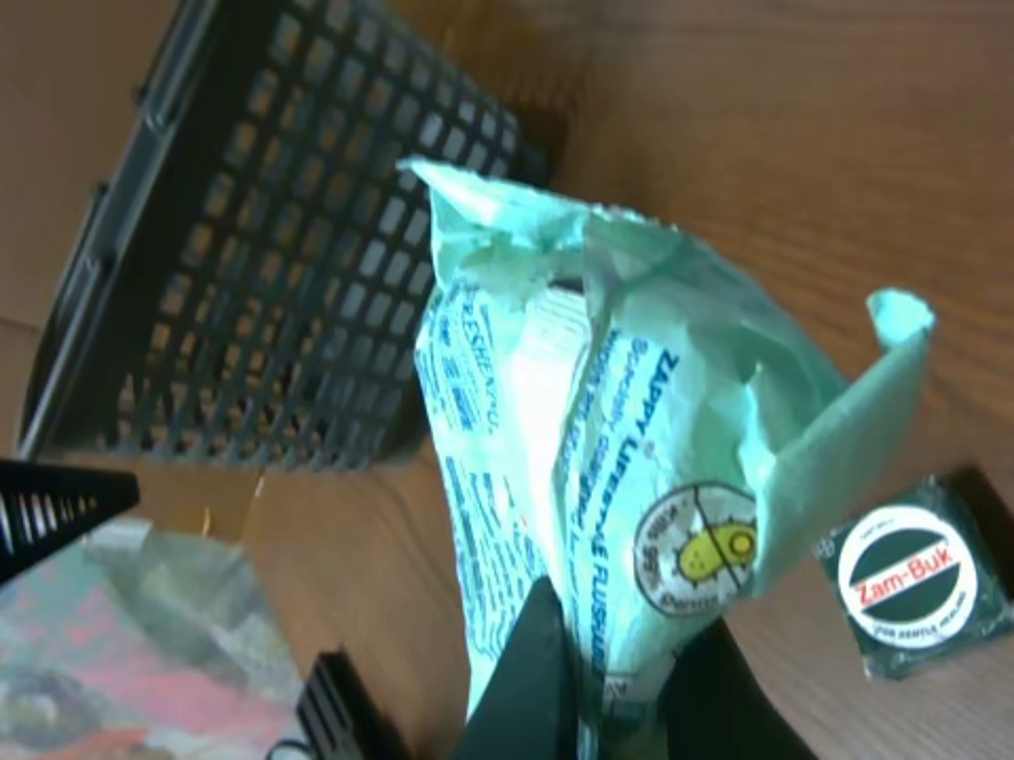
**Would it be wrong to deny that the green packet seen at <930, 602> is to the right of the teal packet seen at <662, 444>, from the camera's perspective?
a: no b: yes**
b

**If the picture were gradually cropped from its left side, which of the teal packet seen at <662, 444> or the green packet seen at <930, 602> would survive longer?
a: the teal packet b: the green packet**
b

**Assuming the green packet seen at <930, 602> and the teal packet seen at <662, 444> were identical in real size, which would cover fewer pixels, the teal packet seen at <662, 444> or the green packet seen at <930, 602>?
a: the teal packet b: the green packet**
b

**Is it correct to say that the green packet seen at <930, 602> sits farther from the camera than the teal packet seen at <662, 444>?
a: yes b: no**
a

